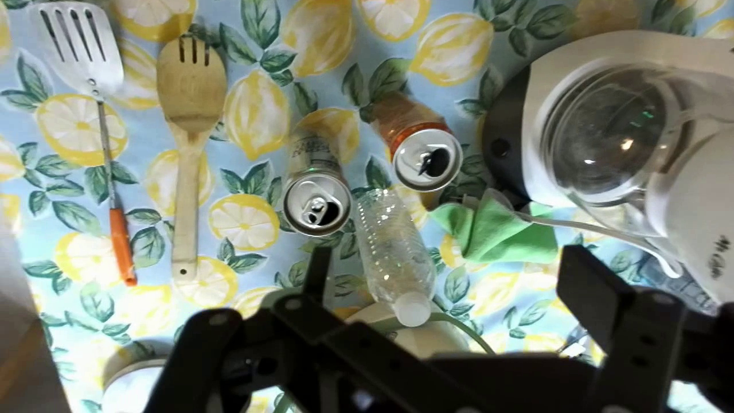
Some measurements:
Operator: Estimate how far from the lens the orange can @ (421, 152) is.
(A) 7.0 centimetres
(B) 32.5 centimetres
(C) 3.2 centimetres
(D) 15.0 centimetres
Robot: (B) 32.5 centimetres
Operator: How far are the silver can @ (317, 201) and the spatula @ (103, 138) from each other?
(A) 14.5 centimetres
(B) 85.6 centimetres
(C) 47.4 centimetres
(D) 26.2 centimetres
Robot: (D) 26.2 centimetres
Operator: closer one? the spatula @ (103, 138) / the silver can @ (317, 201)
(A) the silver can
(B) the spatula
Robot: (A) the silver can
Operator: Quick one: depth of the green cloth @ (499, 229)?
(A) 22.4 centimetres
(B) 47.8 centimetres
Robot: (B) 47.8 centimetres
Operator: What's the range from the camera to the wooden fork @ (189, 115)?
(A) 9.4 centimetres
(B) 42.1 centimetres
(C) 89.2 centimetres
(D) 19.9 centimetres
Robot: (B) 42.1 centimetres
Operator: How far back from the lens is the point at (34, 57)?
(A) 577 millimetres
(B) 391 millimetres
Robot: (B) 391 millimetres
